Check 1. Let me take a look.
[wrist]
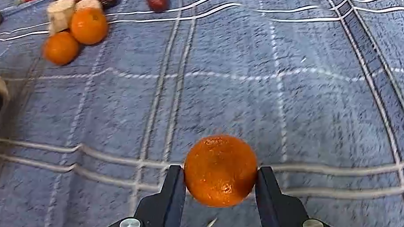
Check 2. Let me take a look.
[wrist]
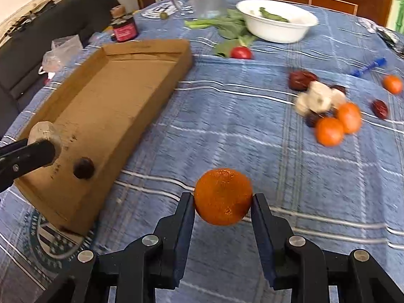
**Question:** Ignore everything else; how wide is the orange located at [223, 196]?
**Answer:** 3.1 centimeters

